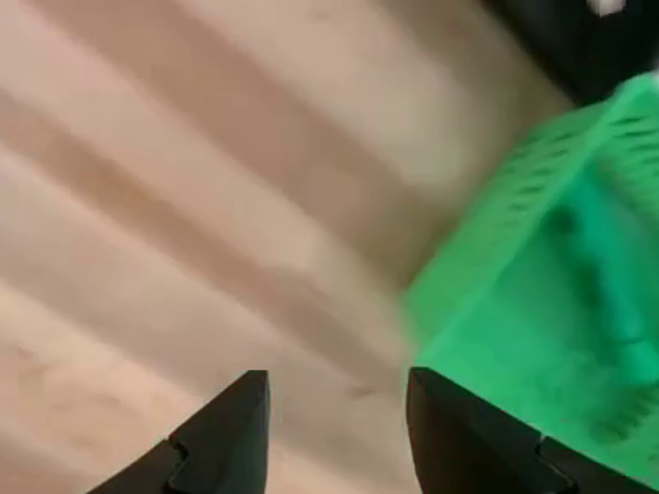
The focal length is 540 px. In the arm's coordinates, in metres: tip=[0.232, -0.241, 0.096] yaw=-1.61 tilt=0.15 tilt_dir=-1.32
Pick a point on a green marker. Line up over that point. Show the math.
Green marker: at (610, 285)
Going straight down, the gripper lands at: (274, 256)
Error right in the image ≈ 0.140 m
Error up in the image ≈ -0.013 m
Image right, in the arm's axes = (cos(yaw), sin(yaw)) = (cos(-1.61), sin(-1.61)) = (-0.039, -0.999)
Image up, in the arm's axes = (-sin(yaw), cos(yaw)) = (0.999, -0.039)
Move = error right · image right + error up · image up = 0.140 · (-0.039, -0.999) + (-0.013) · (0.999, -0.039) = (-0.018, -0.139) m
Target = tip + move = (0.232, -0.241) + (-0.018, -0.139) = (0.214, -0.380) m
Length of the move = √((-0.018)² + (-0.139)²) = 0.140 m
Already lined up (within 0.02 m)? 0.140 ≥ 0.02, so no
